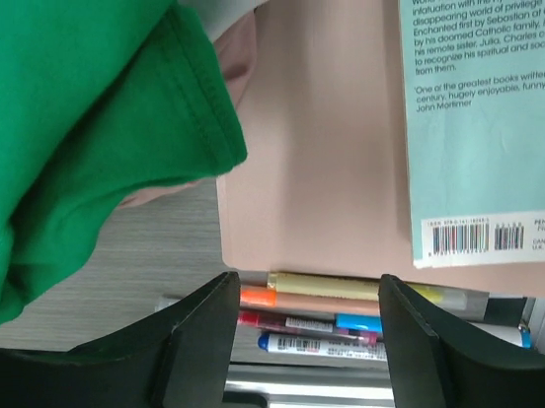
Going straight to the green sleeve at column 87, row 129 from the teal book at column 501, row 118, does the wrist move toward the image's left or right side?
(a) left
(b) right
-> a
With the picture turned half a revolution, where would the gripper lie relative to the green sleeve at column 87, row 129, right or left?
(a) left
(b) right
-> a
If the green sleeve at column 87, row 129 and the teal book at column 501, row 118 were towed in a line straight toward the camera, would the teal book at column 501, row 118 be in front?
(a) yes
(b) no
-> b
